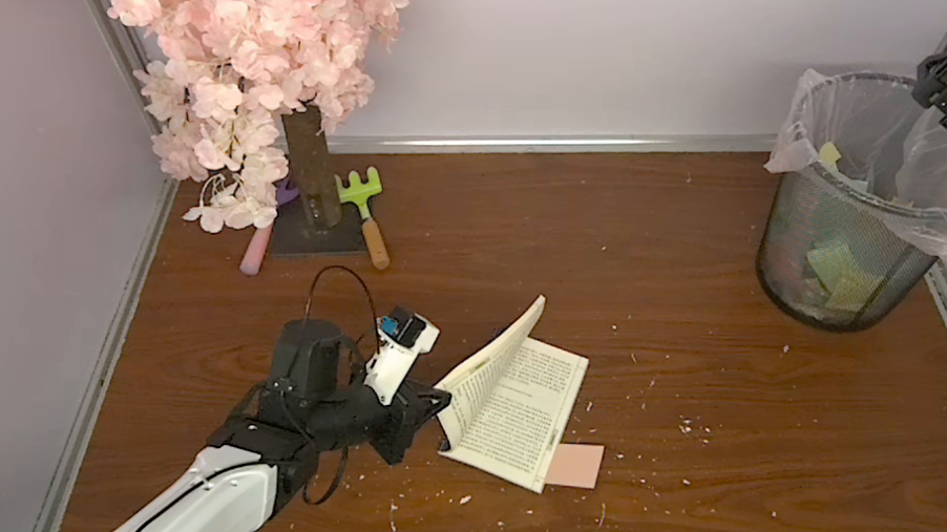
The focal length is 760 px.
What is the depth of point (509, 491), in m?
0.879
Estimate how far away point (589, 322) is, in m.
1.021
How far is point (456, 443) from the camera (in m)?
0.883
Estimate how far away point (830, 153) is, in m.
1.000
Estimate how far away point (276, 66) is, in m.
0.657
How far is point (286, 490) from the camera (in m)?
0.639
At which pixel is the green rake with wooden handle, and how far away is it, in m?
(357, 191), 1.164 m
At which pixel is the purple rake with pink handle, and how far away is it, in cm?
(251, 263), 107.4 cm
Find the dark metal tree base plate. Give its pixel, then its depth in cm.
(292, 236), 112.8 cm
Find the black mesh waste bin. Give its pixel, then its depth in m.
(835, 257), 0.943 m
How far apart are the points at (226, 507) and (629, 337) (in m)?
0.600
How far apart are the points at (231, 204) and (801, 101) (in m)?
0.659
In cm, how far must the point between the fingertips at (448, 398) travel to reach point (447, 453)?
9.2
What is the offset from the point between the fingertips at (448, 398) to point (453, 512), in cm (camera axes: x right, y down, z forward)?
0.4, 13.5, 1.9
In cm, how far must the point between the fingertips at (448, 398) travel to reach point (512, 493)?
14.2
